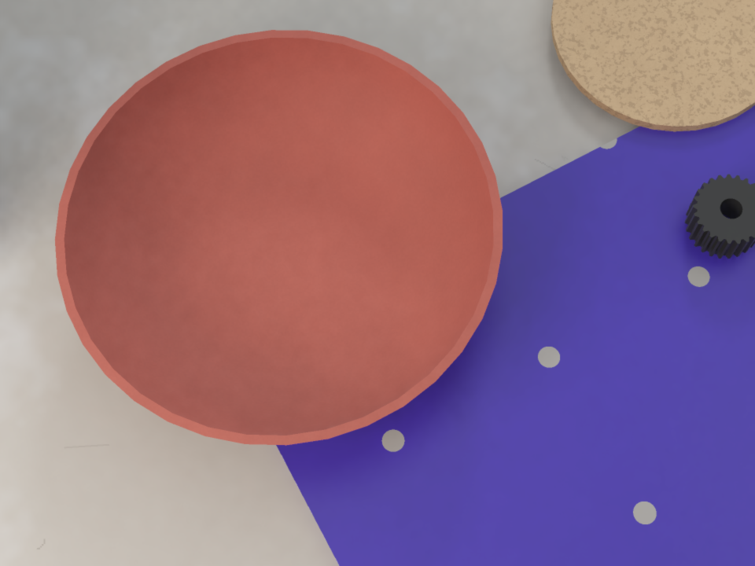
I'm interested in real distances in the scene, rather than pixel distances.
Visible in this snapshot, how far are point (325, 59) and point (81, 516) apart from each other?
0.572 feet

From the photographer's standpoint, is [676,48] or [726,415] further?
[676,48]

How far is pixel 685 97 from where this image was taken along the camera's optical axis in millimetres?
462

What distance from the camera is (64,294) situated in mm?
409

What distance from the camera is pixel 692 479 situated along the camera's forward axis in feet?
1.375

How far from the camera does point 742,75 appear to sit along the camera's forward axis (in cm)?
46.4

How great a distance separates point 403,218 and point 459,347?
0.065 meters

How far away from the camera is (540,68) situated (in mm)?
475

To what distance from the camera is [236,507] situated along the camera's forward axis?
16.63 inches

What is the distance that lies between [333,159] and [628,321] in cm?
11.7

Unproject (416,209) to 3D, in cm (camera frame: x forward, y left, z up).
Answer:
(44.5, -1.3, 2.5)

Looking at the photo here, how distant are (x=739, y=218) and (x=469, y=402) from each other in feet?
0.361

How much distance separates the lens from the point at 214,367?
0.428 metres

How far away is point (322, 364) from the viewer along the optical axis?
430mm

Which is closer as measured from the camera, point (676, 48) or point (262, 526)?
point (262, 526)

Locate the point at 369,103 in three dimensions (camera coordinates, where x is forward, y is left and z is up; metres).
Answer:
(0.449, 0.003, 0.063)
